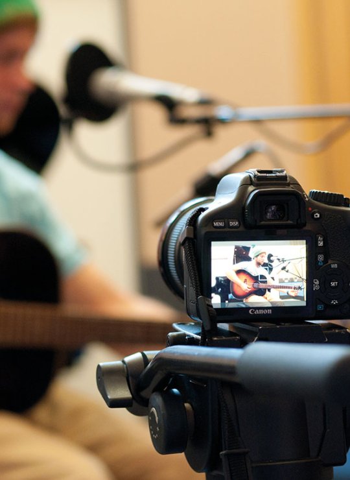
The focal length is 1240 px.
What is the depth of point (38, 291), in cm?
215.2
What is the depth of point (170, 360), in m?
1.118
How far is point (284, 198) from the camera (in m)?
1.166
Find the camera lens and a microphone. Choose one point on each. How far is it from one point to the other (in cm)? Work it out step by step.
Camera lens: pixel (175, 246), depth ≈ 122.7 cm
Microphone: pixel (116, 86), depth ≈ 169.9 cm
Offset in the image plane ≈ 23.1 cm
Depth offset = 169.9 - 122.7 = 47.2 cm
Total distance = √(offset in the image plane² + depth offset²) = √(23.1² + 47.2²) = 52.5 cm
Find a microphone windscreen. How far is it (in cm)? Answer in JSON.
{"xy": [81, 83], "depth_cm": 173.2}
